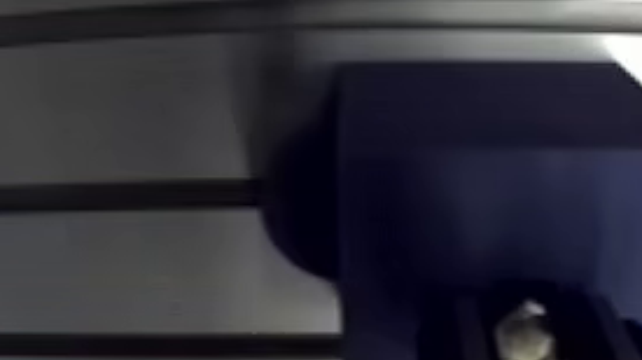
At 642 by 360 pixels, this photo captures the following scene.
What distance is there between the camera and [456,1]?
231 mm

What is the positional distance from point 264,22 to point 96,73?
0.156 ft

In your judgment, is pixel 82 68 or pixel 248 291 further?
pixel 248 291

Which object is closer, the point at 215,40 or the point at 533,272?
the point at 533,272

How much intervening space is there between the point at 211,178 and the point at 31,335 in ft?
0.269

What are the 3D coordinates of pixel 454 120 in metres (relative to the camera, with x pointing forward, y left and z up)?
(0.187, -0.028, 0.013)

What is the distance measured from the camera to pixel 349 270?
18.0 cm

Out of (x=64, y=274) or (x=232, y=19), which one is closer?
(x=232, y=19)

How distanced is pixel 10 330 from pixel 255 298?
0.264 ft

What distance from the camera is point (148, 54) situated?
0.234 meters

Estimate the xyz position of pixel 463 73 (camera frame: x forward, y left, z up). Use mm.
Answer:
(220, -35, 27)

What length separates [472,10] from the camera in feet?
0.761

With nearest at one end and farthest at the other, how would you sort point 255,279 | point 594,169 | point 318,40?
1. point 594,169
2. point 318,40
3. point 255,279

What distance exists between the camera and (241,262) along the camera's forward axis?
10.12 inches

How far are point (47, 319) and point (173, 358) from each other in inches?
1.63

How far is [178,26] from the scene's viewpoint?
0.238 m

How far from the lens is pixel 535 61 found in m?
0.231

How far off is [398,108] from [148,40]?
76 mm

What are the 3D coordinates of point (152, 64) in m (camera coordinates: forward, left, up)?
(0.236, 0.045, 0.031)

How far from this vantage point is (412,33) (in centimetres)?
23.0

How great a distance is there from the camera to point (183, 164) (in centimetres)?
24.5

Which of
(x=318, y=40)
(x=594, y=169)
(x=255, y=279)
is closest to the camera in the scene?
(x=594, y=169)

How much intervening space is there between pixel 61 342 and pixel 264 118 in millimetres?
103
